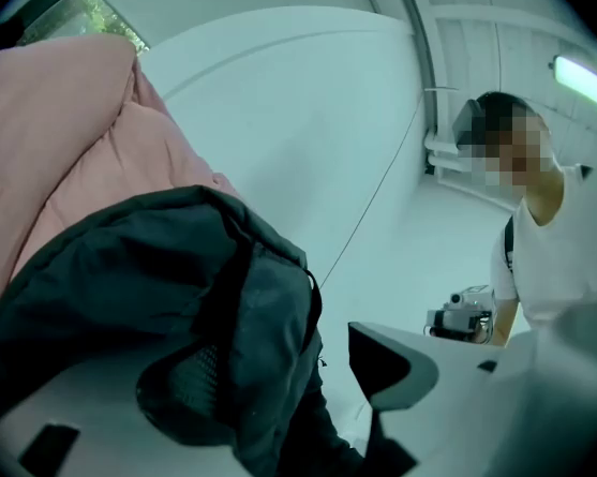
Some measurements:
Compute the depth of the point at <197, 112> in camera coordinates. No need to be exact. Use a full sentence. The estimated depth of the point at <197, 112> from the camera is 230 mm.
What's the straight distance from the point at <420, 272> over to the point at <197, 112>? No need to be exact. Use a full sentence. A string stretched from the point at <420, 272> to the point at <197, 112> would measure 1560 mm.
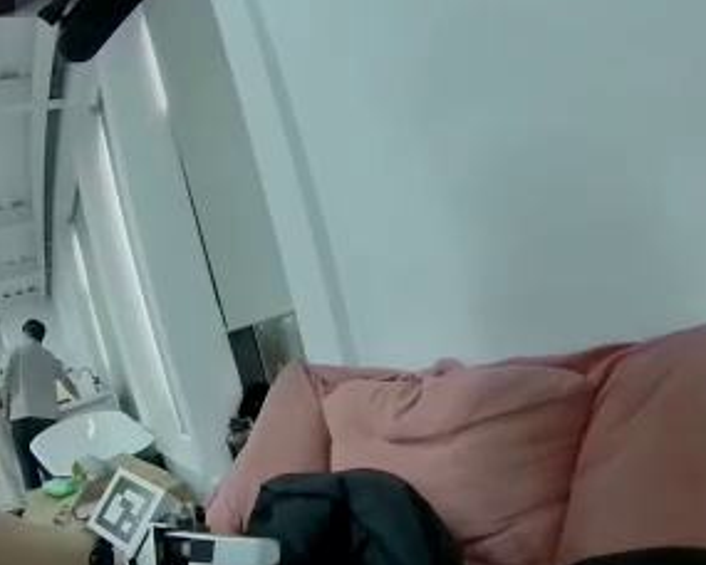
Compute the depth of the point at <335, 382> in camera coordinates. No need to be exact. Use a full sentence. The estimated depth of the point at <335, 382> from the camera is 612 mm.
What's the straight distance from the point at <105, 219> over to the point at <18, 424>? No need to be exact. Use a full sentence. A string stretched from the point at <105, 219> to the point at <18, 424> would measure 1738 mm.
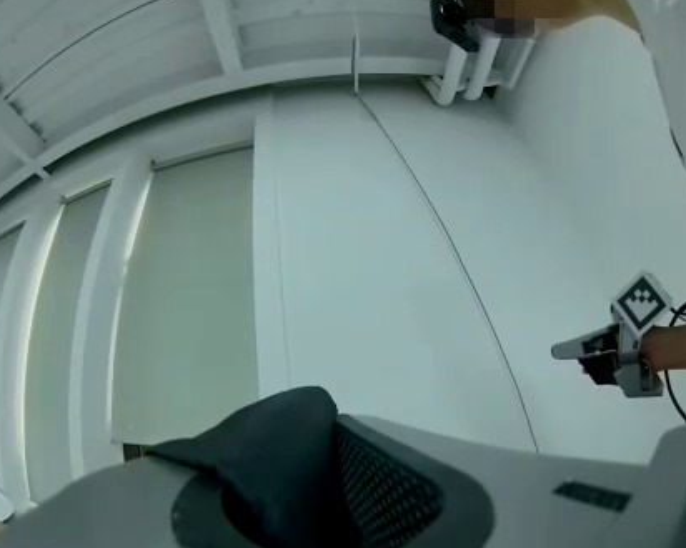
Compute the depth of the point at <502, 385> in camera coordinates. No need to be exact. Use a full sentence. The estimated depth of the point at <502, 385> from the camera is 731 mm.
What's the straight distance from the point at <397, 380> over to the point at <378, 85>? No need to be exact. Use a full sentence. A string stretched from the point at <397, 380> to the point at <378, 85> would measure 1660 mm.
